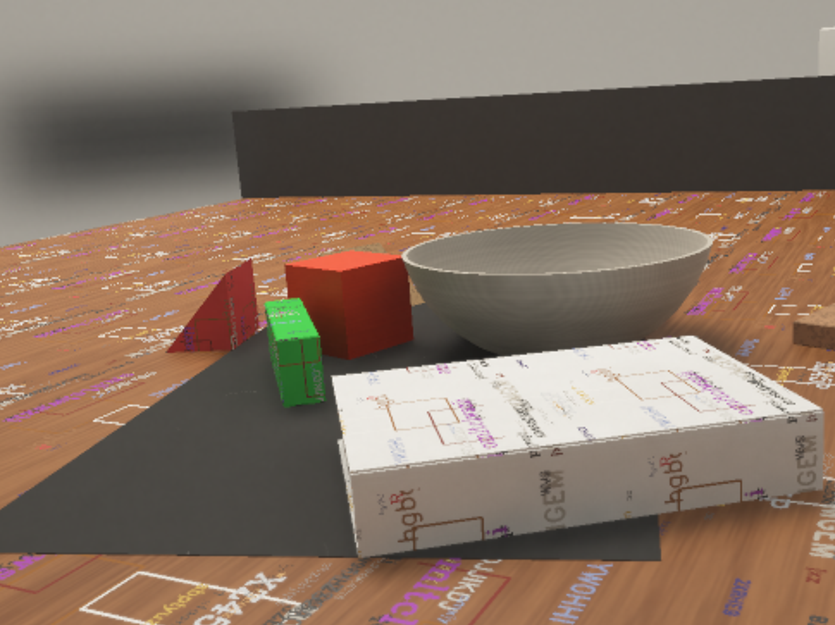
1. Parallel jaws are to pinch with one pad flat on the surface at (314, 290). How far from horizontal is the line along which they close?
0 deg
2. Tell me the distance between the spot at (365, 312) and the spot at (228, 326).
10.1 cm
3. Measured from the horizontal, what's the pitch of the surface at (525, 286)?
73 deg
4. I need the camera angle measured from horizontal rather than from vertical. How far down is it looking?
13 deg
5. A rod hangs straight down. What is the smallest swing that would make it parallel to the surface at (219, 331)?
0 deg
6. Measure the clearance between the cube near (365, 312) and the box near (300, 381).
0.5 cm
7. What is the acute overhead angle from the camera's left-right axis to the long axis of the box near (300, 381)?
78 deg
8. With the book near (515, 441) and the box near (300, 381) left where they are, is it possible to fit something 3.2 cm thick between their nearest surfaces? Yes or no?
yes
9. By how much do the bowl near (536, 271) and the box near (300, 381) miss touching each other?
6.3 cm
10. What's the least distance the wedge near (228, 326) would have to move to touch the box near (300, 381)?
4.2 cm
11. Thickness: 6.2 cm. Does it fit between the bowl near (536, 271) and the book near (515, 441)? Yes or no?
no
